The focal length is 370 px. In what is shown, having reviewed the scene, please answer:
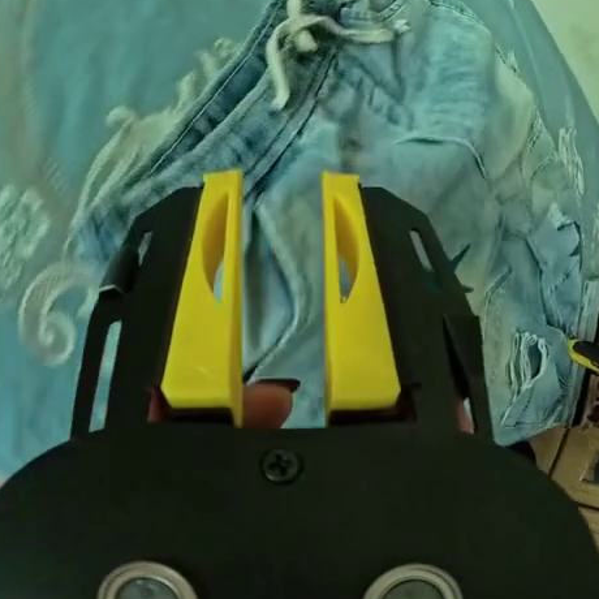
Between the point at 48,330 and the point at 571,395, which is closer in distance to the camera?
the point at 48,330

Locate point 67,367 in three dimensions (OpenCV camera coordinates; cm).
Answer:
(-15.8, 5.7, 22.8)

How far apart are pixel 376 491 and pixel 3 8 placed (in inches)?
12.78

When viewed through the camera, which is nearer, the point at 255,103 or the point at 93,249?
the point at 93,249

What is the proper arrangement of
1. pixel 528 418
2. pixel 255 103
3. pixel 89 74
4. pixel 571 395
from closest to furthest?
pixel 89 74
pixel 255 103
pixel 528 418
pixel 571 395

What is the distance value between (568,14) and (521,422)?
102.2cm

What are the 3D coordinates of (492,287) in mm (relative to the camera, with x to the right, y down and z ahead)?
(294, -5, 525)

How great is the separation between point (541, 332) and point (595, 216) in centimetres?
64.8

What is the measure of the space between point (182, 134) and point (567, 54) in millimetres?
1207

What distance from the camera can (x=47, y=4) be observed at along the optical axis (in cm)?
16.3

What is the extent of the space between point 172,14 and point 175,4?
1.1 cm

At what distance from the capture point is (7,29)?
15.3 centimetres

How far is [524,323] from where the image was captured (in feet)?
2.048

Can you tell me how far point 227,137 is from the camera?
263 mm

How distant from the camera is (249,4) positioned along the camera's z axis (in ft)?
0.821

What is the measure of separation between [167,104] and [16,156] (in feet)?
0.385

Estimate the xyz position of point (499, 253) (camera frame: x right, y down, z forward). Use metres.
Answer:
(0.313, -0.056, 0.529)

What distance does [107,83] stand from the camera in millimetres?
206

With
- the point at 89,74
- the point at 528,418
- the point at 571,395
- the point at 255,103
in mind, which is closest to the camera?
the point at 89,74

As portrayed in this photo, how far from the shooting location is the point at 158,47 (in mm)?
218

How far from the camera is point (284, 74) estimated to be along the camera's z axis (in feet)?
0.903

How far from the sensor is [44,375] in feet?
0.718
